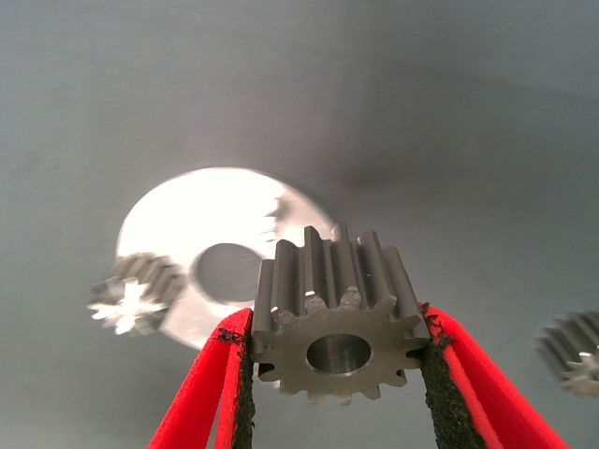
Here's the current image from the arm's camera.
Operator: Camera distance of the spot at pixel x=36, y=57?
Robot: about 16.8 centimetres
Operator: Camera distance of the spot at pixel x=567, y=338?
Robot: about 24.3 centimetres
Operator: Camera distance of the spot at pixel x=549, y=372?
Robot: about 26.0 centimetres
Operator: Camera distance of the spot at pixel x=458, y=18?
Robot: about 16.5 centimetres
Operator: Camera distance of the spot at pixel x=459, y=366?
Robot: about 7.1 centimetres
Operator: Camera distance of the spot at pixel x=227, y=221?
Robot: about 19.9 centimetres
